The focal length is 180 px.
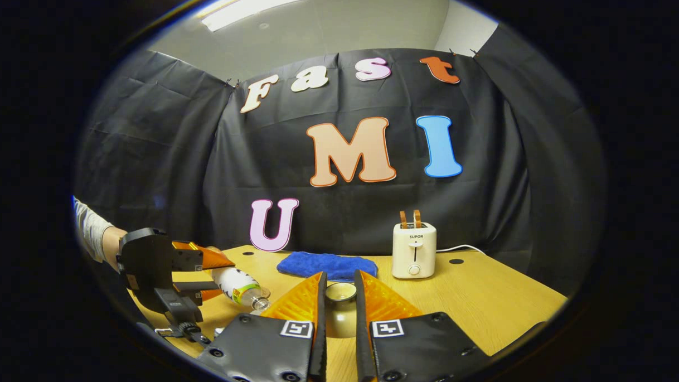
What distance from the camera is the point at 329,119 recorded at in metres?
0.798

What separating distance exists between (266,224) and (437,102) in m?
1.069

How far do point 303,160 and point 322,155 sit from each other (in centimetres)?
10.0

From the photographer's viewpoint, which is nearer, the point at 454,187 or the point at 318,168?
the point at 454,187

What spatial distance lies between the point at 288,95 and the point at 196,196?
92.7 cm

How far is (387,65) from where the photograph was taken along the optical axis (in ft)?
2.496

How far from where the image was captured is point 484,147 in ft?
1.759

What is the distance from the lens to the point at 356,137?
0.740 meters

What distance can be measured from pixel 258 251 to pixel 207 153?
2.810 ft

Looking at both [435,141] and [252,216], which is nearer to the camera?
[435,141]

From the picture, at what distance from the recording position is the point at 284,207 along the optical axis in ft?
2.637

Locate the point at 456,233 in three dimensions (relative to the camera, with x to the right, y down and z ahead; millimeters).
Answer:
(464, 188, 576)

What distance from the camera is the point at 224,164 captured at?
0.969 metres

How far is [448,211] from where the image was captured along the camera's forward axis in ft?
1.928

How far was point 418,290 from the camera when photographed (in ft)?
1.141

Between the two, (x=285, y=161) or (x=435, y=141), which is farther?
(x=285, y=161)

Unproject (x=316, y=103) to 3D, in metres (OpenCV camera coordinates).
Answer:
(-0.125, -0.531, 0.844)

